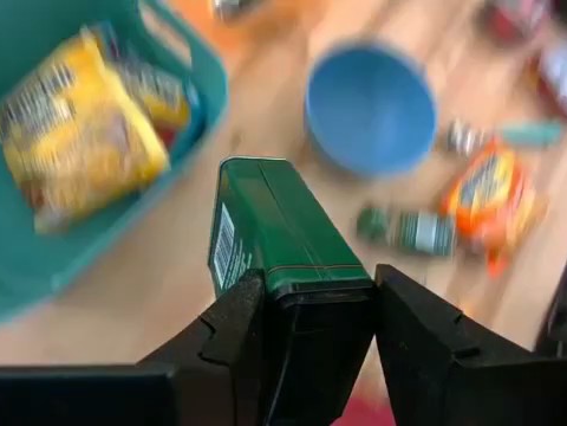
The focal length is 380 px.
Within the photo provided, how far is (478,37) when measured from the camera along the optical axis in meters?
0.55

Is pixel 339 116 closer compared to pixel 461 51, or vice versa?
pixel 339 116

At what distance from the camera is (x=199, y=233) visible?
40.0cm

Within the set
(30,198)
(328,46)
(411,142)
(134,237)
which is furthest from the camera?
(328,46)

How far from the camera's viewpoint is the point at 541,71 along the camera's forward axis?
53.7 cm

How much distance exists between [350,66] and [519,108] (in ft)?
0.93

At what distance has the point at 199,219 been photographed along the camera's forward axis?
0.40 metres

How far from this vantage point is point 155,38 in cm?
34.7

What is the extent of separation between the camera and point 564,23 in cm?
59.8

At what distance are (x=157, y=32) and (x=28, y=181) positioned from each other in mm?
176

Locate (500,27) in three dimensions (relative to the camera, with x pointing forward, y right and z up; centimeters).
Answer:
(54.1, 30.6, 26.1)

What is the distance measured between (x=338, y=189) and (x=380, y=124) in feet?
0.32

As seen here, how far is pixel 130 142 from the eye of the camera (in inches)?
12.82

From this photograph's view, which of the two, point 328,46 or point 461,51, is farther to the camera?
point 461,51

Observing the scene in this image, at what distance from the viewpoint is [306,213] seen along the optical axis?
0.398 feet

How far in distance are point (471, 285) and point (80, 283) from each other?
44.0 centimetres

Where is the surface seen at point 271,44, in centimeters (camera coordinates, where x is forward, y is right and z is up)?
(46.4, -1.5, 20.4)

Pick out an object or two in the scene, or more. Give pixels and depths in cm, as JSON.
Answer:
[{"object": "small green spice jar", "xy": [406, 231], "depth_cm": 41.4}, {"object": "blue bowl", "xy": [372, 107], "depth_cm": 46.7}, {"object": "yellow snack packet", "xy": [76, 124], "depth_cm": 31.6}, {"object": "green tin box", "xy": [277, 231], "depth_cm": 11.0}, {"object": "orange ramen packet", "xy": [489, 194], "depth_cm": 45.9}]
